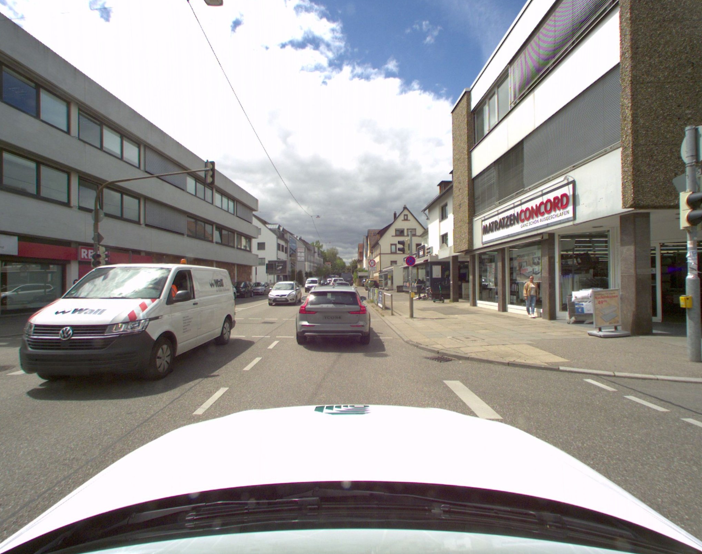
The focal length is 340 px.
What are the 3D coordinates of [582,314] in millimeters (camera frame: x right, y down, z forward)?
(7246, 1189, 10874)

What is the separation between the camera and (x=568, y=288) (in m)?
12.2

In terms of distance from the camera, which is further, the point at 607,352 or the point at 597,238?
the point at 597,238

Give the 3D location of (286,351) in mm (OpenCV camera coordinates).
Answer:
(-1462, 1645, 7420)

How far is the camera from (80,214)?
16.5 metres

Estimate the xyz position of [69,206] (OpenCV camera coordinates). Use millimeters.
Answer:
(-14408, -3533, 16550)

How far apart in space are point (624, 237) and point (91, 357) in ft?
37.2

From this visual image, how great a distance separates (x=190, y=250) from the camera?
1068 inches

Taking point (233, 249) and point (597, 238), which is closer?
point (597, 238)

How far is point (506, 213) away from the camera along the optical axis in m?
13.5

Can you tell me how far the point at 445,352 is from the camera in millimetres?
7260

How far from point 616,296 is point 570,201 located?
2999 mm

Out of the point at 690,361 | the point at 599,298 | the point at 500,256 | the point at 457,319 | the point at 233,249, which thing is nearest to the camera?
the point at 690,361

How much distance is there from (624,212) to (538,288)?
4.46m

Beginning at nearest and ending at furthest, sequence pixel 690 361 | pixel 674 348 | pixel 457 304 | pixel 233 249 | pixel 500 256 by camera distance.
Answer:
pixel 690 361 < pixel 674 348 < pixel 500 256 < pixel 457 304 < pixel 233 249

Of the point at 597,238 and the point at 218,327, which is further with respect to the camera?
the point at 597,238

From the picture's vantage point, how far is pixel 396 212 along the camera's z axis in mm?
64827

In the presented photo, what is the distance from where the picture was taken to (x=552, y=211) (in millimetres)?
10642

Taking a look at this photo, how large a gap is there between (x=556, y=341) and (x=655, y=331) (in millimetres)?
2958

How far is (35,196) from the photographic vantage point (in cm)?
1493

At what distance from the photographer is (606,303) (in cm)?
833

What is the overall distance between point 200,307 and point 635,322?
9.85 m

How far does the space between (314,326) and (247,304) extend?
643 inches
